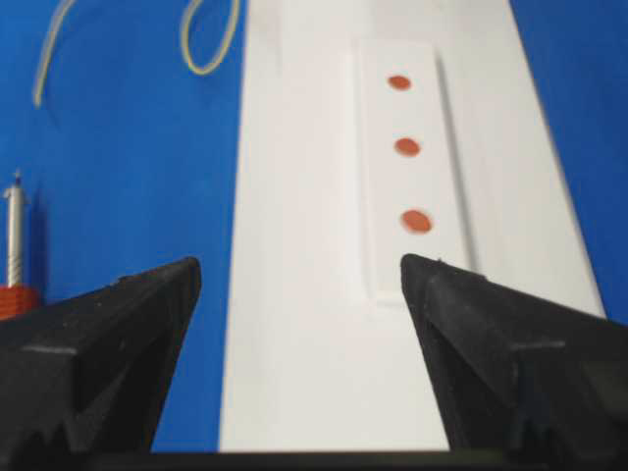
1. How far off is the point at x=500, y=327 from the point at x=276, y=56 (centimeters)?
42.3 cm.
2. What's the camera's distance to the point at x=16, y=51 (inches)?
18.4 in.
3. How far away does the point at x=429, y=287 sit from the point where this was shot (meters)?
0.131 m.
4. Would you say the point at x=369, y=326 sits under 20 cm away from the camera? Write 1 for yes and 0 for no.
0
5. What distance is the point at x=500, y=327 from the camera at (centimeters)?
9.4 cm.
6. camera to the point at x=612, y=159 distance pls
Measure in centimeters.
45.0 cm.
